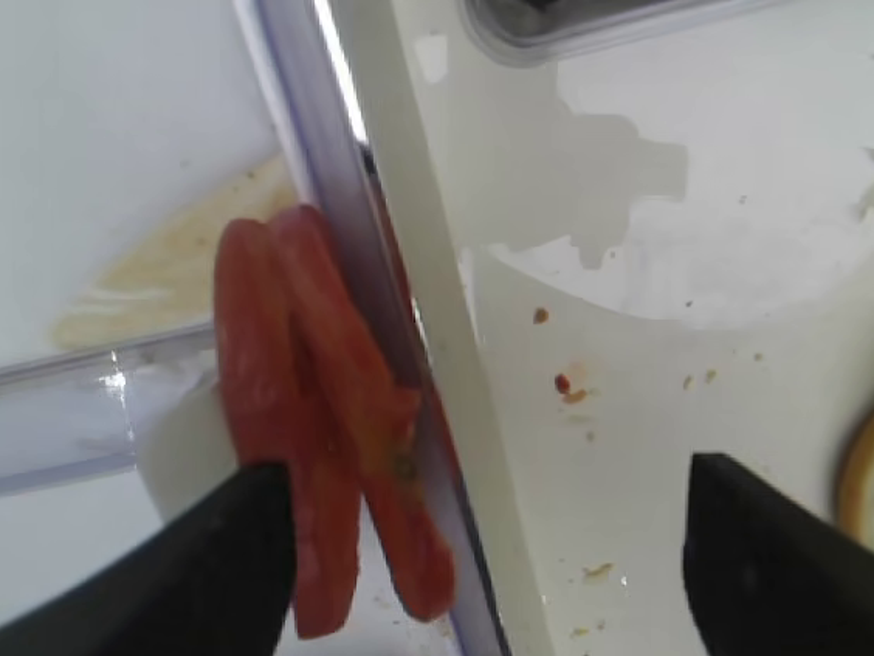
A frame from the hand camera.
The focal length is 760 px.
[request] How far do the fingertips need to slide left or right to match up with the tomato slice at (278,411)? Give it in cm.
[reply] Around 4.1 cm left.
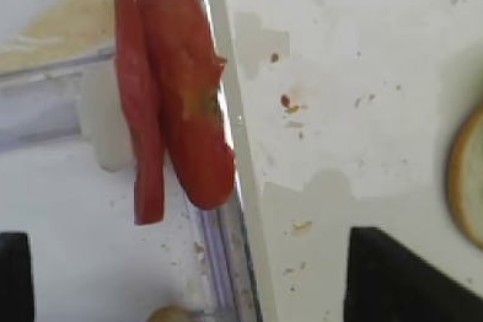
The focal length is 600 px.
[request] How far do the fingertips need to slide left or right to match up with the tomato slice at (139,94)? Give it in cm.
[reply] Around 1.7 cm left.
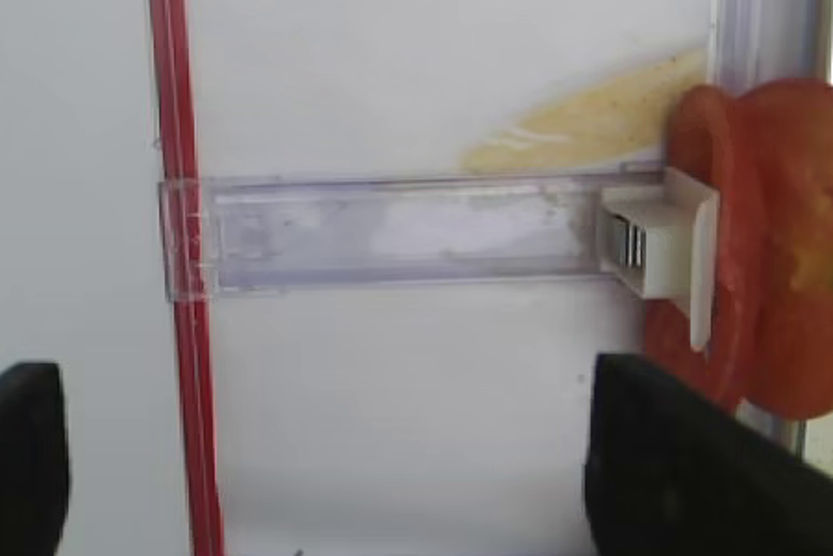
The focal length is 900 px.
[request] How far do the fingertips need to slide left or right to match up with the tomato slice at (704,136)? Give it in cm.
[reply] Around 10.4 cm right.
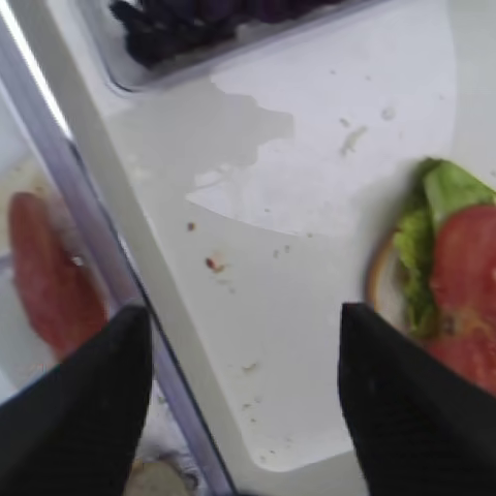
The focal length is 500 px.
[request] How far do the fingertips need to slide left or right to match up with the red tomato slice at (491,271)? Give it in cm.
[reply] Around 10.4 cm right.
